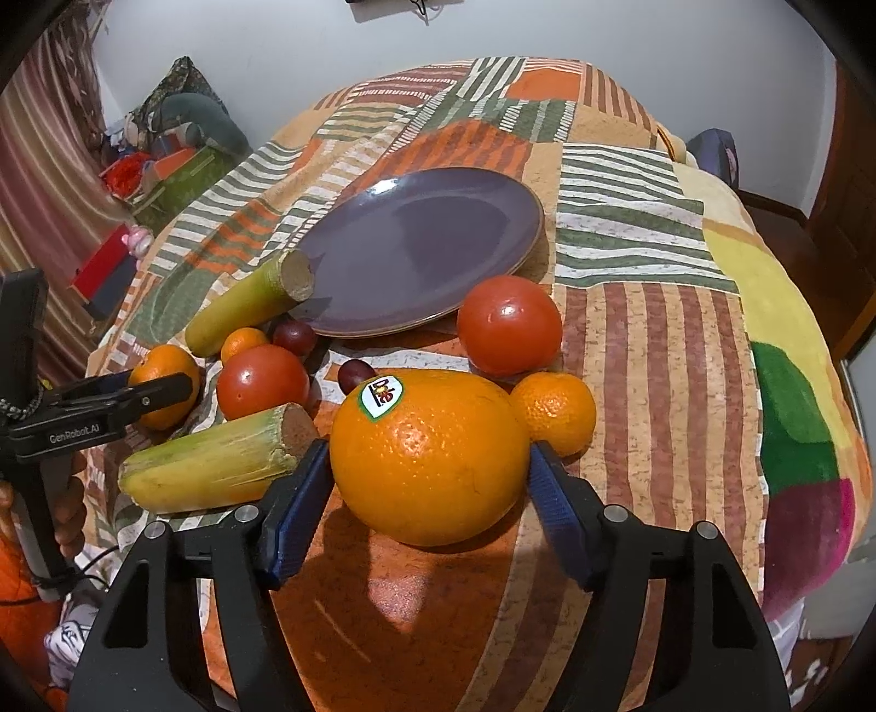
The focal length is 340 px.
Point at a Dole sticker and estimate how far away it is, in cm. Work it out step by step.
Location: (381, 394)
Edges: (364, 410), (398, 379)
Size in the image = √((398 − 364)² + (410 − 379)²) = 46 px
Physical size ≈ 1.3 cm
Distance = focal length × physical size ÷ size in the image = 340 × 1.3 ÷ 46 = 9.6 cm
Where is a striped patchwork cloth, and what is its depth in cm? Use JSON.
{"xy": [701, 354], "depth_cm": 13.6}
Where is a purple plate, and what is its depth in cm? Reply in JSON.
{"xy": [397, 258], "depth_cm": 23.0}
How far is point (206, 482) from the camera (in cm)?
11.2
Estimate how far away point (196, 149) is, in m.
1.055
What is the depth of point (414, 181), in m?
0.270
